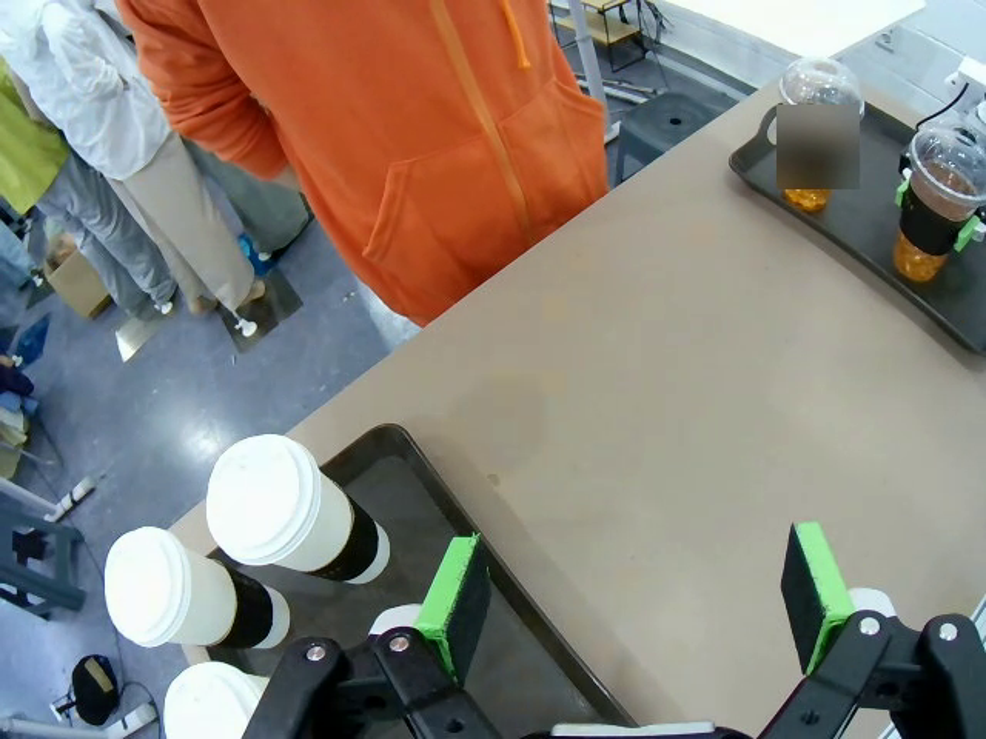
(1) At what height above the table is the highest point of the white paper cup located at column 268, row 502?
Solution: It reaches 0.18 m.
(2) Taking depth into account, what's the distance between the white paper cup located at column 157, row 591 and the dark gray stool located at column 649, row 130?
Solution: Around 1.57 m.
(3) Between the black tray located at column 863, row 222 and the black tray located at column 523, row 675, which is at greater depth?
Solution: The black tray located at column 863, row 222, it's more distant.
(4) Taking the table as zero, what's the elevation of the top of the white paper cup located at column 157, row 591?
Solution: It reaches 0.18 m.
